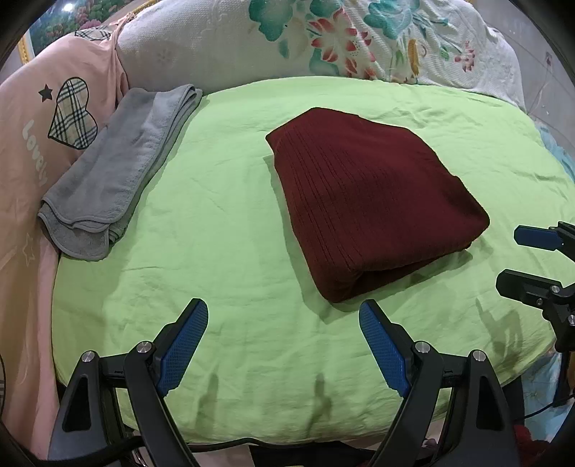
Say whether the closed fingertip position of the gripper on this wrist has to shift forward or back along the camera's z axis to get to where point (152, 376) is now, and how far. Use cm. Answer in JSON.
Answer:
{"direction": "back", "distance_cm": 7.2}

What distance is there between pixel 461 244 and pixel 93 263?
52.8cm

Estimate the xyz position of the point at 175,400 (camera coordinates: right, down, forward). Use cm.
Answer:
(-11.3, 16.8, 16.8)

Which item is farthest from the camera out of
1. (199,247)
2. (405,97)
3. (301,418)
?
(405,97)

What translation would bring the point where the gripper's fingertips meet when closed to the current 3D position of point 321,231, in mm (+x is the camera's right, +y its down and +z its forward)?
(34, -43, 62)

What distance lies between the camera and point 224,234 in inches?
10.86

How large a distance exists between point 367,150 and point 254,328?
0.765ft

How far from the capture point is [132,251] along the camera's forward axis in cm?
28.3

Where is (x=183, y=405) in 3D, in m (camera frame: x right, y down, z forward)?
(-0.103, 0.171, 0.166)

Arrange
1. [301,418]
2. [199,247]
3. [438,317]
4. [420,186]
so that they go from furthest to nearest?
[199,247]
[420,186]
[438,317]
[301,418]

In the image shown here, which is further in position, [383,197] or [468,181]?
[468,181]

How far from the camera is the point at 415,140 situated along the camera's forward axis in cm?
27.5

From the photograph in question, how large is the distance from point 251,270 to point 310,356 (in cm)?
11.2

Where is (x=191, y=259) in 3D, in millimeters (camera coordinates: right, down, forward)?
(-115, 23, 261)

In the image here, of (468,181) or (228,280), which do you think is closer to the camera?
(228,280)

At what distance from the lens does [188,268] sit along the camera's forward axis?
25.3 cm

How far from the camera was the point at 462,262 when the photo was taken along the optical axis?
20.9 centimetres

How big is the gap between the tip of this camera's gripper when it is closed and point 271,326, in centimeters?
9.0

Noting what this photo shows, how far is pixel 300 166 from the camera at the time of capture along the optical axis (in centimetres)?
23.6

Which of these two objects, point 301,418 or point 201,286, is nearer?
point 301,418

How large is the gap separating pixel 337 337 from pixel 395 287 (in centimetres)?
8.0

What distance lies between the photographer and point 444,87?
42.7cm

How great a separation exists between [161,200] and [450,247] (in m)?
0.419

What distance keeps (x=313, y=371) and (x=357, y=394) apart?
0.160ft

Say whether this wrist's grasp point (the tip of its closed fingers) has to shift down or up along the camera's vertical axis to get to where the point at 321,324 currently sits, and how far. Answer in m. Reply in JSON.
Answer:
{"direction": "down", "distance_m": 0.045}

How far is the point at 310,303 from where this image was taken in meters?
0.213

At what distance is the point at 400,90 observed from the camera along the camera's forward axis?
17.07 inches
